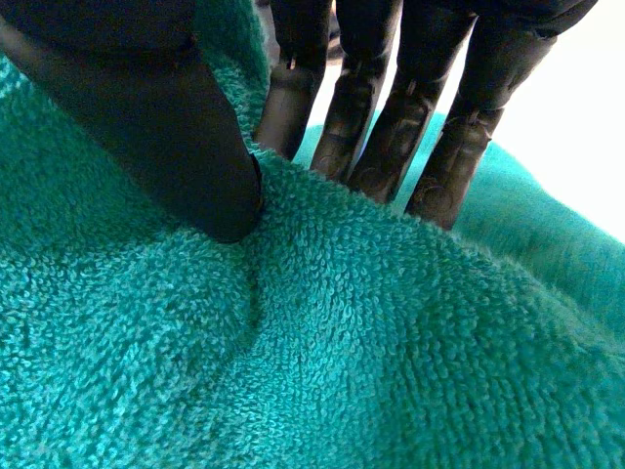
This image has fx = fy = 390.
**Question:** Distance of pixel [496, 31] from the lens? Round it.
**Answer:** 4 inches.

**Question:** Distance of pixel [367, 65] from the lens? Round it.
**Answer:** 5 inches.

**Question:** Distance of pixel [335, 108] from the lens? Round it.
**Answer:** 5 inches.

